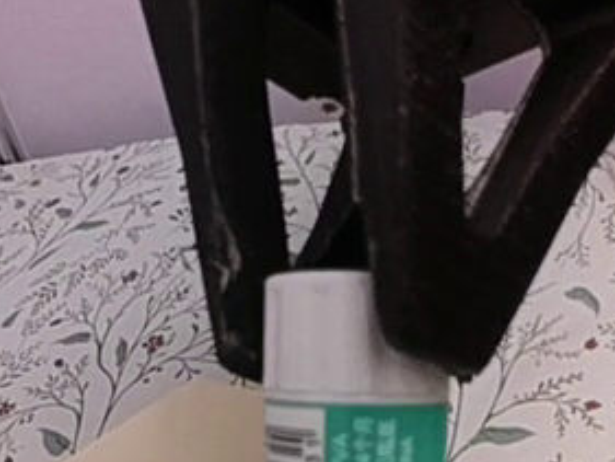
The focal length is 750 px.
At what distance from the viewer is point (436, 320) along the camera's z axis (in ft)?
0.249

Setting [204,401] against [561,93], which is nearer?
[561,93]

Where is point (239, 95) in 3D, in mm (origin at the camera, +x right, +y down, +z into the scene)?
(-10, -20, 109)

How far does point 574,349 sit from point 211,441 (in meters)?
0.196

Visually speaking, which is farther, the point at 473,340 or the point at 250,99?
the point at 250,99

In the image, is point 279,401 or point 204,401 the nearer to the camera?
point 279,401

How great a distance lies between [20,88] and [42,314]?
1.386 ft

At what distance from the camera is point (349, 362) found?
0.078 m

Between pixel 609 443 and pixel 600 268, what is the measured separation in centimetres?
13.5

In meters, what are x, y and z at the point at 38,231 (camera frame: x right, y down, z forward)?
(-0.243, -0.004, 0.648)

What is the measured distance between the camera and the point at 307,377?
0.260 ft

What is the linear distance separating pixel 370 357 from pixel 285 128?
24.56 inches

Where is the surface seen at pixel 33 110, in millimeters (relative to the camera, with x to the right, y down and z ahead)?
(-329, -150, 856)

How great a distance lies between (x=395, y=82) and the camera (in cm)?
7.5

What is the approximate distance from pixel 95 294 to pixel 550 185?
0.479 metres

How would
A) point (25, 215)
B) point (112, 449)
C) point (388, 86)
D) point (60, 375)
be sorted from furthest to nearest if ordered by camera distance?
point (25, 215) > point (60, 375) > point (112, 449) > point (388, 86)

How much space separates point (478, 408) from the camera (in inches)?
13.77

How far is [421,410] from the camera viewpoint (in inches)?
3.13

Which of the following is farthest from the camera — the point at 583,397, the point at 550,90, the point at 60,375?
the point at 60,375

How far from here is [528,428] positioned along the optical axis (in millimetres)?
331

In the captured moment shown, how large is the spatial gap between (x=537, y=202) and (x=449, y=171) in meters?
0.015

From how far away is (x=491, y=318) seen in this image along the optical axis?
0.263 feet

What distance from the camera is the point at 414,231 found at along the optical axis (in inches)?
2.95
